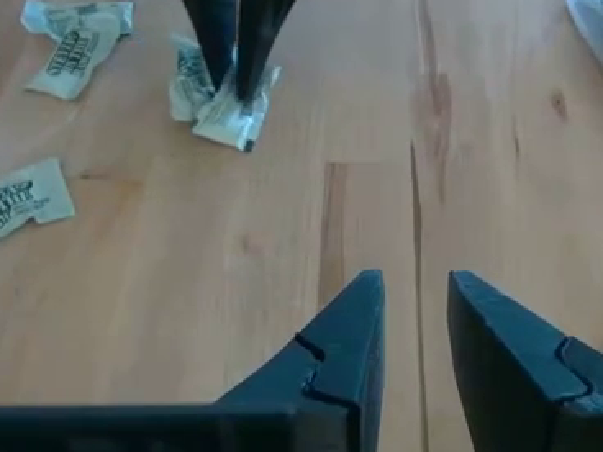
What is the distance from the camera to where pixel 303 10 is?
326 millimetres

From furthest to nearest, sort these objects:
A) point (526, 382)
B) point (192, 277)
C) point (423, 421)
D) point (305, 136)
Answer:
point (305, 136)
point (192, 277)
point (423, 421)
point (526, 382)

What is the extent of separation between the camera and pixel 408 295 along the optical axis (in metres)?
0.232

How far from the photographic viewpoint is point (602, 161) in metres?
0.257

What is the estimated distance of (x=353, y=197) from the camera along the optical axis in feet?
0.850

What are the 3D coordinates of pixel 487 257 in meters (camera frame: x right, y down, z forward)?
(0.086, 0.015, 0.237)

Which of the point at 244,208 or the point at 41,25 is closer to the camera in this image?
the point at 244,208

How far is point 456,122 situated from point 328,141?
2.73 inches

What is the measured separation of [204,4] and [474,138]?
15.1cm

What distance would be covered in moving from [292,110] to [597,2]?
0.604 feet

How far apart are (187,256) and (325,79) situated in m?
0.124

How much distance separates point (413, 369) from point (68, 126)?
0.699 feet

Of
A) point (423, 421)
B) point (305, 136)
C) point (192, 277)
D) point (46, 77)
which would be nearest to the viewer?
point (423, 421)

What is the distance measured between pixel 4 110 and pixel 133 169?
0.084 meters

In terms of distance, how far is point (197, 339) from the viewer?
0.759 ft

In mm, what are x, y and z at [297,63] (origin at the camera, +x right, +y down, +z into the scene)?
(-1, -93, 305)

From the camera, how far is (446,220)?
24.9 cm

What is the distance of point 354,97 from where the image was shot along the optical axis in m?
0.289

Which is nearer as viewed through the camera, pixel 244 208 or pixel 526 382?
pixel 526 382

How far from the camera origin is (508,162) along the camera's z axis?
261 millimetres

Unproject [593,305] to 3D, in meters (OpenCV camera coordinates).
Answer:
(0.130, 0.036, 0.222)

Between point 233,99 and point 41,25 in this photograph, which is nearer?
point 233,99

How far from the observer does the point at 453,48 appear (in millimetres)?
302
